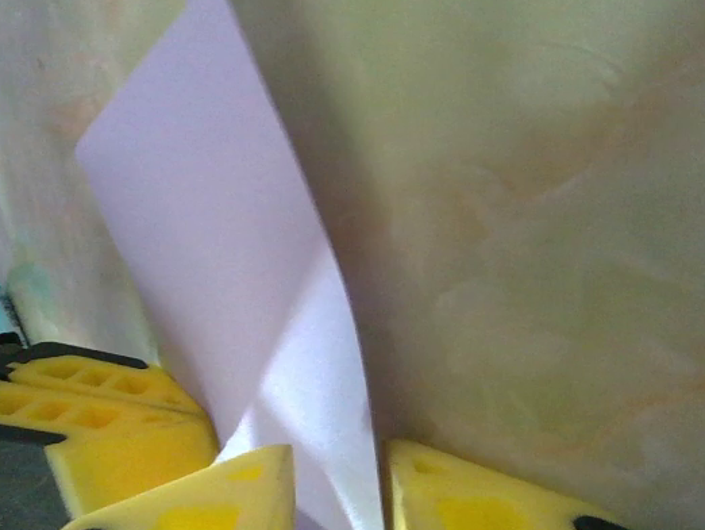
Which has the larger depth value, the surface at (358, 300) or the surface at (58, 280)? the surface at (58, 280)
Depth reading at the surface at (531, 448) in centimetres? 7.5 centimeters
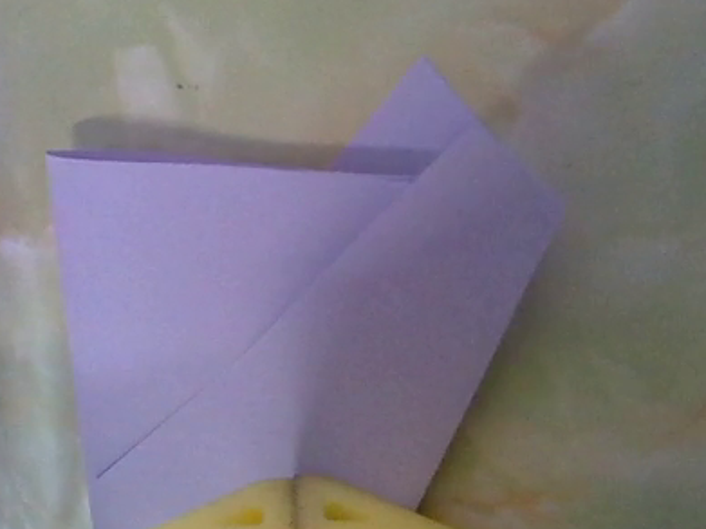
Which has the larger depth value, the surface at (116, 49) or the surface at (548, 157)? the surface at (116, 49)
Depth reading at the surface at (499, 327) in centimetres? 7.2 centimeters
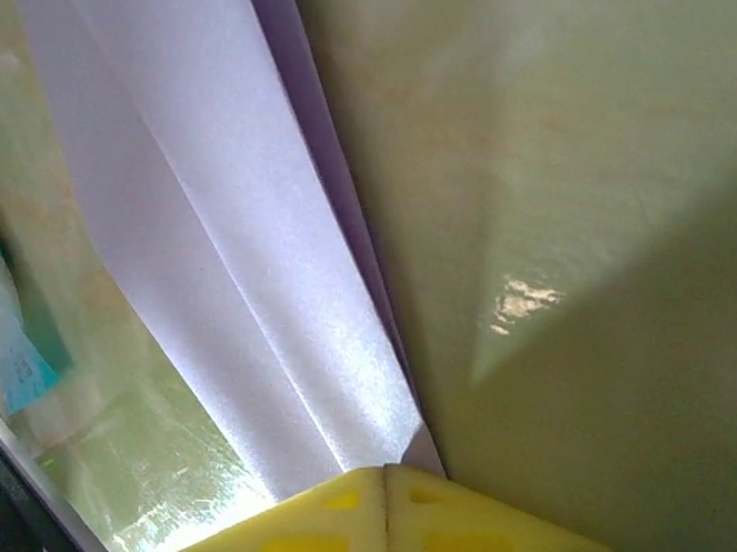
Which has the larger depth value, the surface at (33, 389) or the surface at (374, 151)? the surface at (33, 389)
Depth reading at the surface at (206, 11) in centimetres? 9.0 centimeters
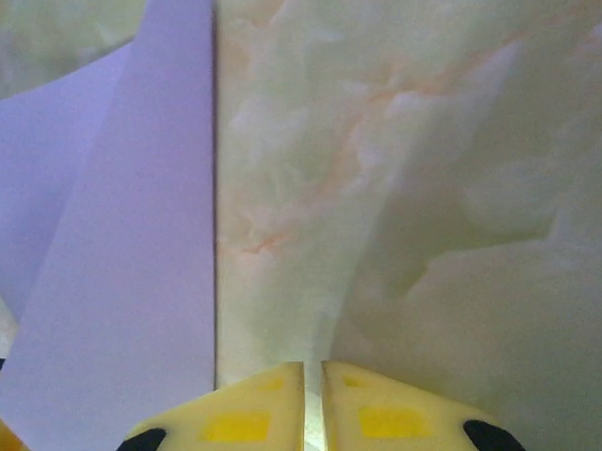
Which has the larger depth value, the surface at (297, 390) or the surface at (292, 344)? the surface at (292, 344)
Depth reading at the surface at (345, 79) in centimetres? 7.5 centimeters
